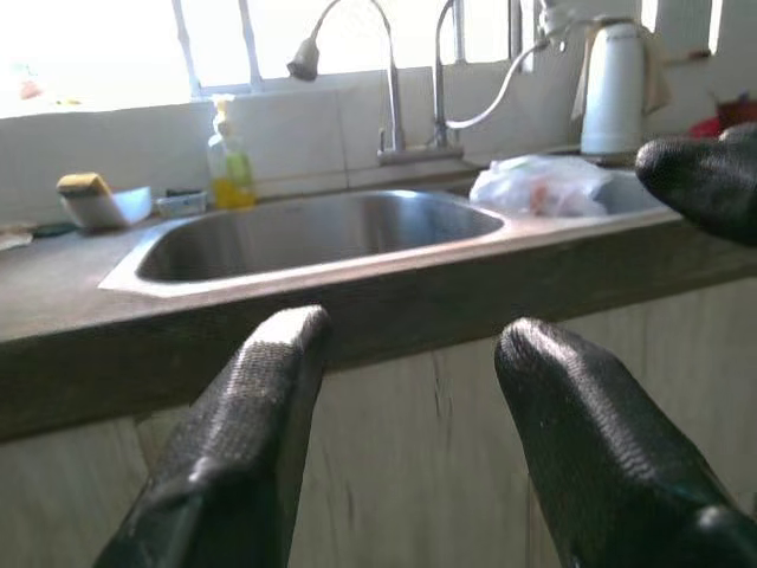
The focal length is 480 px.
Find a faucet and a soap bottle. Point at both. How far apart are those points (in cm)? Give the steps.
Faucet: pixel (303, 68), depth ≈ 68.3 cm
Soap bottle: pixel (227, 156), depth ≈ 83.7 cm
Offset in the image plane ≈ 17.9 cm
Depth offset = 83.7 − 68.3 = 15.4 cm
Straight-line distance = √(offset in the image plane² + depth offset²) = √(17.9² + 15.4²) = 23.6 cm
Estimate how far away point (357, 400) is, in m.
0.478
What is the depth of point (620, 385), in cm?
7.0
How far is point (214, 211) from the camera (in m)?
0.860
